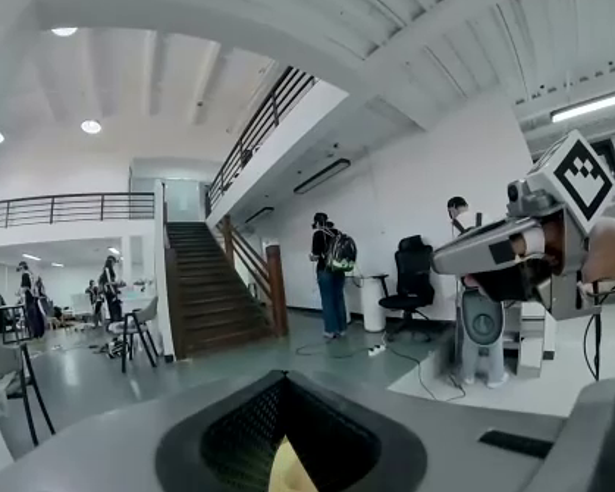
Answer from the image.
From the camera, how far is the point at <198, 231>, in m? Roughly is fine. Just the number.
5.5
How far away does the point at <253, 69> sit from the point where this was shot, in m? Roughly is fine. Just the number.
4.8
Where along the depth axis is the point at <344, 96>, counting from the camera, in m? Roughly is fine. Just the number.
1.8
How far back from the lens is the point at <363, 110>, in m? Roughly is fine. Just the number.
2.4
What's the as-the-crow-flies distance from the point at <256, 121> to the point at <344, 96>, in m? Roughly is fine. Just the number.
2.6
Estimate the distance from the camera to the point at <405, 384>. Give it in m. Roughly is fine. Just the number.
1.4
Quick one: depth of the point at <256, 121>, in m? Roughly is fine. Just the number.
3.9
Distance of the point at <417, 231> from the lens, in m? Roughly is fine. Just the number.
2.7
